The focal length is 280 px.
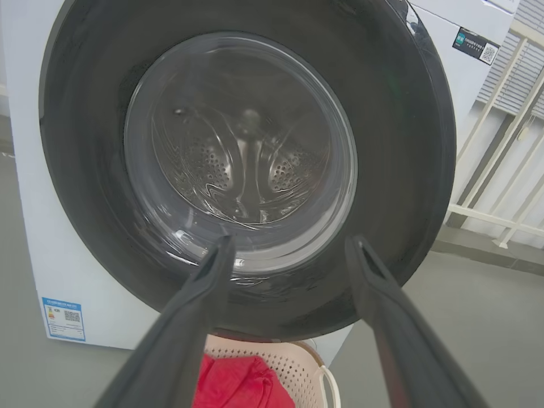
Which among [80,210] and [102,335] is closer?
[80,210]

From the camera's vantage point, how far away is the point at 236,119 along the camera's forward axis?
1.347 feet

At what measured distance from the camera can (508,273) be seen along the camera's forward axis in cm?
145.4

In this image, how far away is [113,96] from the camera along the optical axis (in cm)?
36.8

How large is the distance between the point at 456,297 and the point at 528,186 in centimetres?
96.1

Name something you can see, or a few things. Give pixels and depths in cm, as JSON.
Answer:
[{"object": "door", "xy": [398, 141], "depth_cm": 28.4}]

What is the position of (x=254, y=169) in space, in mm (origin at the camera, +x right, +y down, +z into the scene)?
(-27, -55, 456)

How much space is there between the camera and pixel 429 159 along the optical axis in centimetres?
27.7

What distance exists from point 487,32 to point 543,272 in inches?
77.49

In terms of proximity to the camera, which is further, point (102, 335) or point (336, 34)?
point (102, 335)

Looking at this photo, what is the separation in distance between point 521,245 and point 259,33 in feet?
7.274

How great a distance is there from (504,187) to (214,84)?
1869 mm

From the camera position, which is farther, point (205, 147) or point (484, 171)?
point (484, 171)

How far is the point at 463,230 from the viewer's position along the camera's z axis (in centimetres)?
170.8

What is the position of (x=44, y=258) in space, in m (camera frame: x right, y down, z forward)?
(-0.386, 0.092, 0.481)

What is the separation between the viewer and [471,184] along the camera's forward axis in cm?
154.9

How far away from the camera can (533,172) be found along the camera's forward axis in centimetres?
145.9

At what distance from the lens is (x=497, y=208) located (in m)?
1.557
